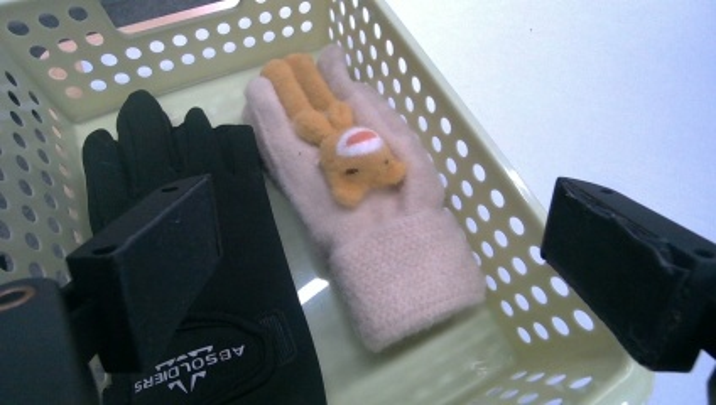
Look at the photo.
Question: Between the spot at pixel x=112, y=270 and the spot at pixel x=451, y=265, which is nearer the lens?
Answer: The spot at pixel x=112, y=270.

Question: How far away from the viewer does the spot at pixel x=448, y=292 sit? (Unit: mm)
Answer: 176 mm.

Question: Of the spot at pixel x=645, y=287 and the spot at pixel x=580, y=345, which lies nearer to the camera?
Answer: The spot at pixel x=645, y=287.

Question: Need depth of the spot at pixel x=348, y=302 from the camera. (Unit: mm)
Answer: 175 mm.

Question: How far back from the lens is the spot at pixel x=554, y=326? (Unit: mm)
Answer: 162 mm.

Question: dist the spot at pixel x=448, y=292 to the spot at pixel x=348, y=302? (Unit: mm)
Answer: 48 mm.

